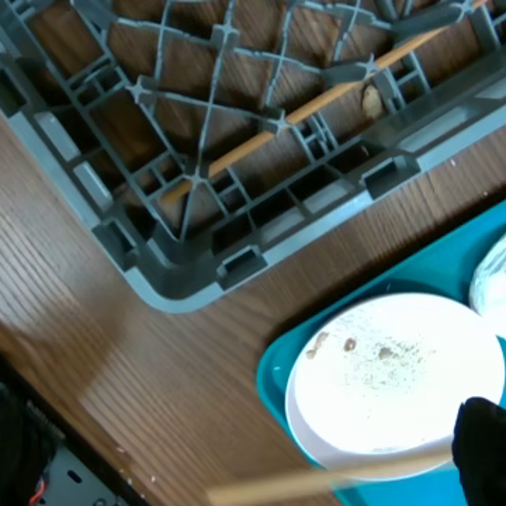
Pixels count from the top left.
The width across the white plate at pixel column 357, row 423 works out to 0.18 m.
